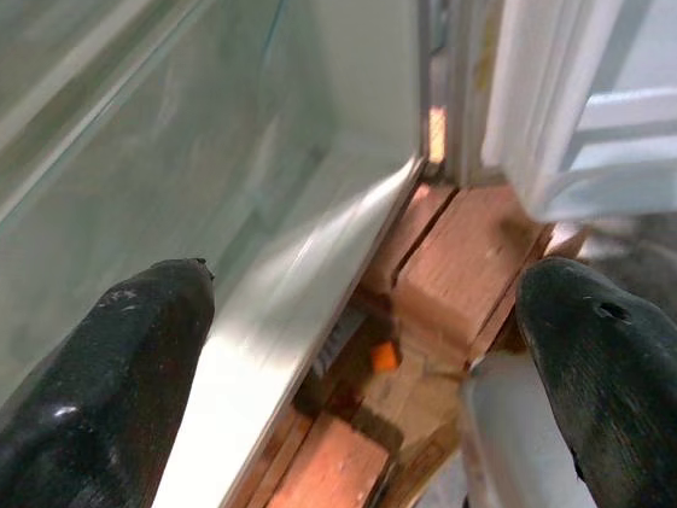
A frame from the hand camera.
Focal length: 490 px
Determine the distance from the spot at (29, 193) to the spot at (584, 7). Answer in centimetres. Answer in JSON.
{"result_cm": 28.7}
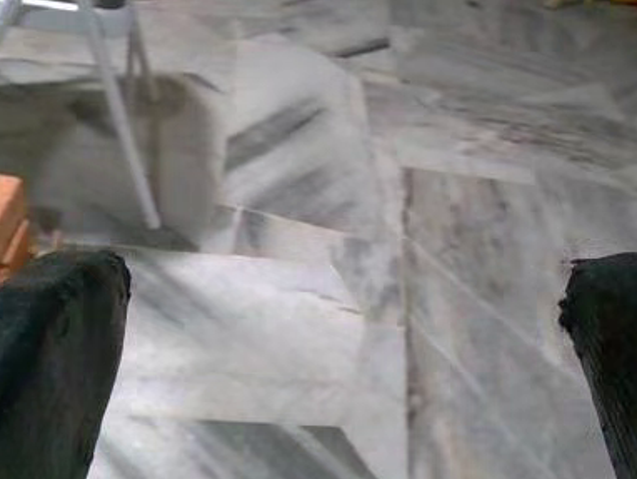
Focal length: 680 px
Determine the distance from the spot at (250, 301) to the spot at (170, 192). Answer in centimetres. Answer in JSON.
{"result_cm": 27.9}
